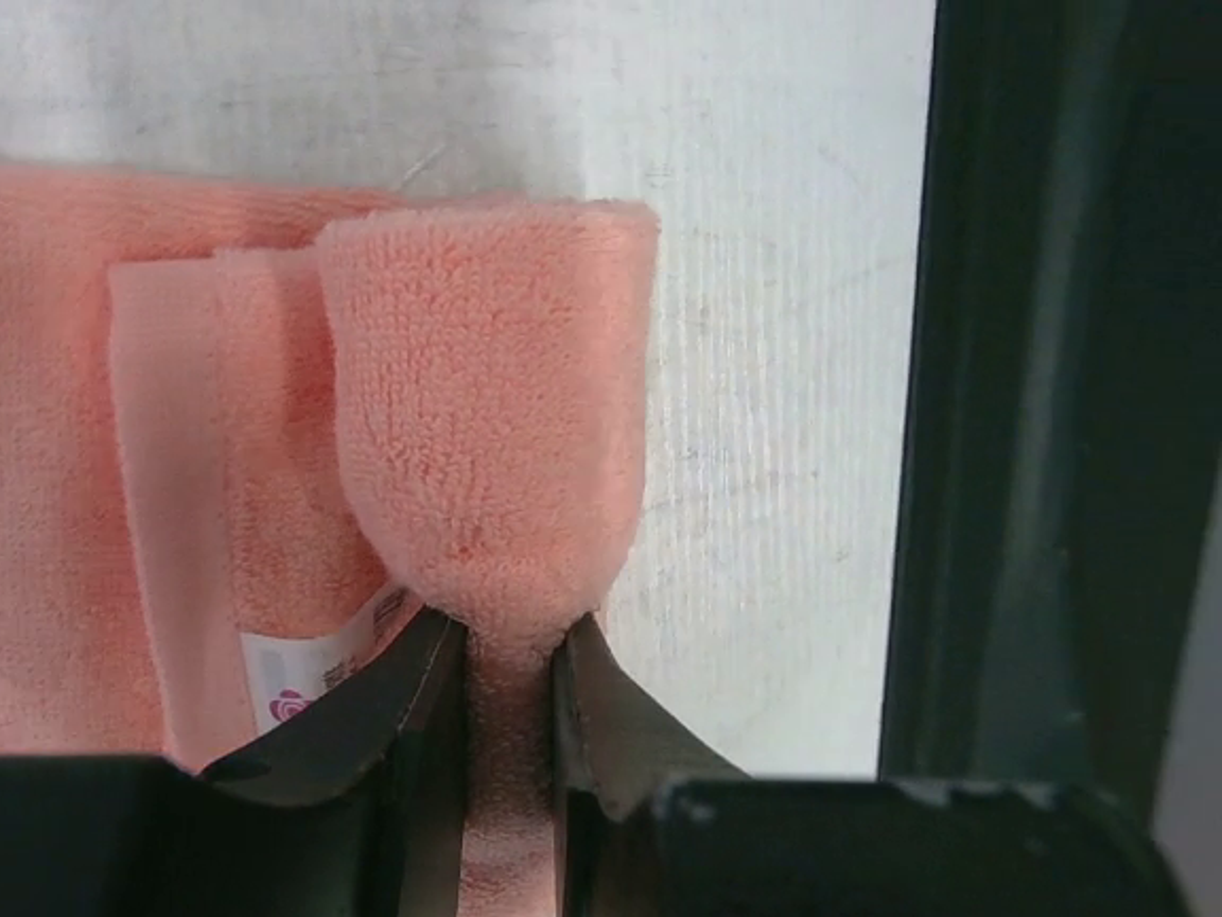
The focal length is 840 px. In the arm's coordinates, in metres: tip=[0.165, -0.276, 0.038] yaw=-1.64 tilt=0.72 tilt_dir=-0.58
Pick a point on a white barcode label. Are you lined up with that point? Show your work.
White barcode label: pixel (291, 673)
Where the gripper would land if lowered straight down: (464, 568)
Error right in the picture ~ -0.038 m
Error up in the picture ~ -0.007 m
Picture right, in the arm's axes = (cos(yaw), sin(yaw)) = (cos(-1.64), sin(-1.64)) = (-0.069, -0.998)
Picture up, in the arm's axes = (-sin(yaw), cos(yaw)) = (0.998, -0.069)
Move = error right * picture right + error up * picture up = -0.038 * (-0.069, -0.998) + (-0.007) * (0.998, -0.069) = (-0.004, 0.038) m
New position = tip + move = (0.165, -0.276) + (-0.004, 0.038) = (0.161, -0.238) m
Distance to move = sqrt((-0.004)**2 + 0.038**2) = 0.038 m
Lined up (within 0.02 m)? 0.038 >= 0.02, so no
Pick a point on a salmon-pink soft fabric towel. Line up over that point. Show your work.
Salmon-pink soft fabric towel: pixel (172, 429)
Where the gripper would land if lowered straight down: (464, 568)
Error right in the picture ~ -0.053 m
Error up in the picture ~ 0.034 m
Picture right, in the arm's axes = (cos(yaw), sin(yaw)) = (cos(-1.64), sin(-1.64)) = (-0.069, -0.998)
Picture up, in the arm's axes = (-sin(yaw), cos(yaw)) = (0.998, -0.069)
Move = error right * picture right + error up * picture up = -0.053 * (-0.069, -0.998) + 0.034 * (0.998, -0.069) = (0.038, 0.051) m
New position = tip + move = (0.165, -0.276) + (0.038, 0.051) = (0.203, -0.225) m
Distance to move = sqrt(0.038**2 + 0.051**2) = 0.064 m
Lined up already (within 0.02 m)? 0.064 >= 0.02, so no
